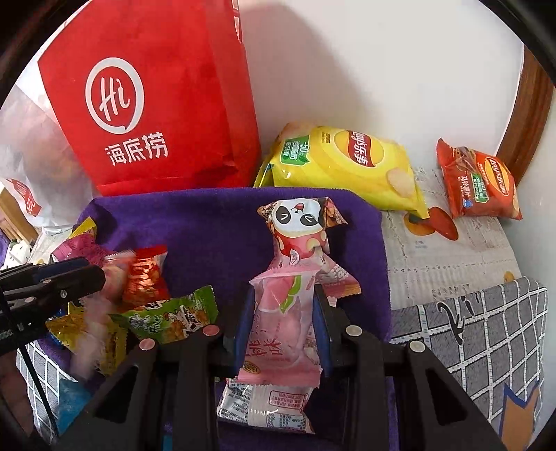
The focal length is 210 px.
depth reading for pixel 274,293 (inches): 4.2
pixel 278,324 camera distance (inches): 4.0
nearer of pixel 425,262 and pixel 277,282: pixel 277,282
viewer distance to pixel 260,305 (inches): 4.1
